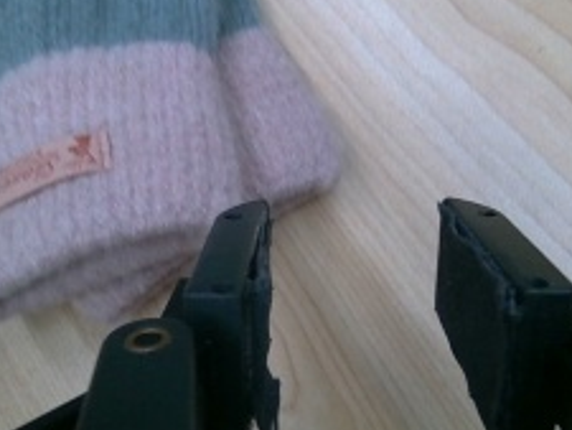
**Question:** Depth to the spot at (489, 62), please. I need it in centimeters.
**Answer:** ~16.3 cm

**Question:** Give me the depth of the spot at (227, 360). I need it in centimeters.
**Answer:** ~7.3 cm

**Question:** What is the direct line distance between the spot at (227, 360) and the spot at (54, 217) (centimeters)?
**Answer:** ~6.5 cm

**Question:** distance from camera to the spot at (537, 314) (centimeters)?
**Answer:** ~7.0 cm

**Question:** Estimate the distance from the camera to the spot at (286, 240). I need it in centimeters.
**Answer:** ~15.5 cm

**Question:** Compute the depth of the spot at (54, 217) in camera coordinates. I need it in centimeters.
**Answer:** ~11.9 cm

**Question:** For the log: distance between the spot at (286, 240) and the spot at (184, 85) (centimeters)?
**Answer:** ~5.0 cm

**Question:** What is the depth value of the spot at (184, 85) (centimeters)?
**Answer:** ~13.5 cm

